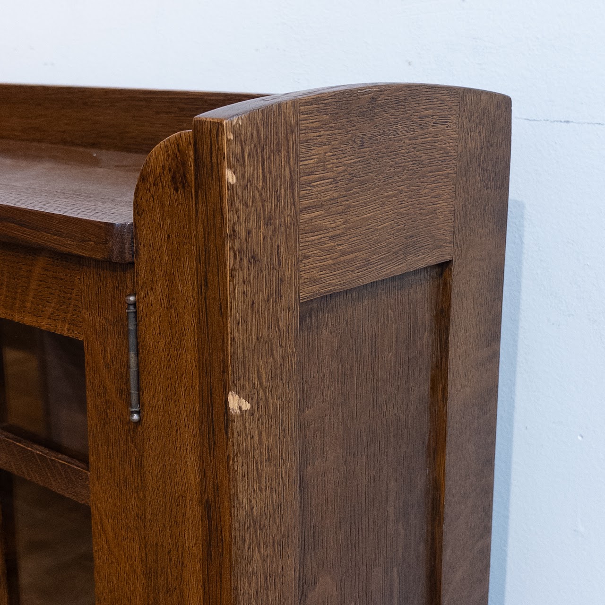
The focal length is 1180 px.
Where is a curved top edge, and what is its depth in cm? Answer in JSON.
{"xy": [318, 92], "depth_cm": 74.6}
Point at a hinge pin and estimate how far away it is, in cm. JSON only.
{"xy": [133, 358], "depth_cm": 76.4}
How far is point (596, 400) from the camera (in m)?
1.034
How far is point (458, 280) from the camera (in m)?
0.917
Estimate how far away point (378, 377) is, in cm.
86.3
